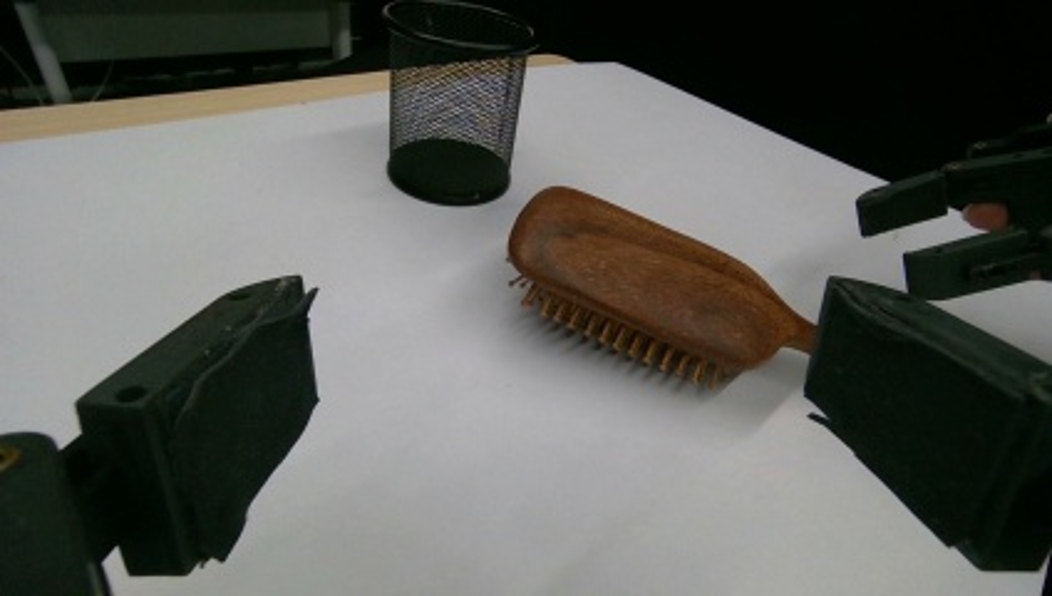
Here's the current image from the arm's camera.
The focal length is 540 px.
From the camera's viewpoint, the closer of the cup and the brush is the brush.
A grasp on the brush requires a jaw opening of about 2.7 inches.
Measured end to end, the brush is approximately 5.1 inches.
